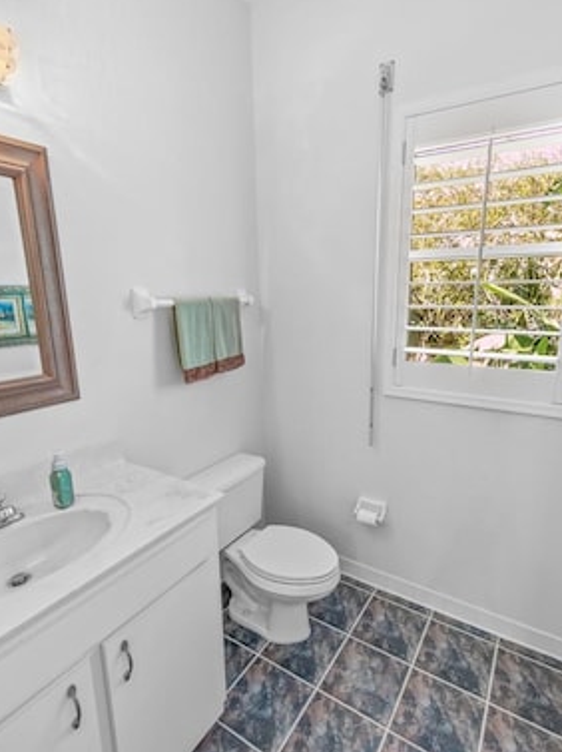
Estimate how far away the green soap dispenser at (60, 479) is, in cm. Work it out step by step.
Opposite edges: (57, 455), (66, 509)
Physical span ≈ 15.9 cm
Span in the image = sqrt((66 - 57)^2 + (509 - 455)^2) = 55 px
Focal length ≈ 420 px
Depth = focal length * physical span / span in the image = 420 * 15.9 / 55 = 121.4 cm
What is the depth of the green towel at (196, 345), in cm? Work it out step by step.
Opposite edges: (191, 298), (197, 380)
Physical span ≈ 32.8 cm
Span in the image = sqrt((197 - 191)^2 + (380 - 298)^2) = 82 px
Depth = focal length * physical span / span in the image = 420 * 32.8 / 82 = 168.0 cm
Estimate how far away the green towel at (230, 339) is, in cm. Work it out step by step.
Opposite edges: (225, 297), (230, 371)
Physical span ≈ 32.4 cm
Span in the image = sqrt((230 - 225)^2 + (371 - 297)^2) = 74 px
Depth = focal length * physical span / span in the image = 420 * 32.4 / 74 = 183.9 cm
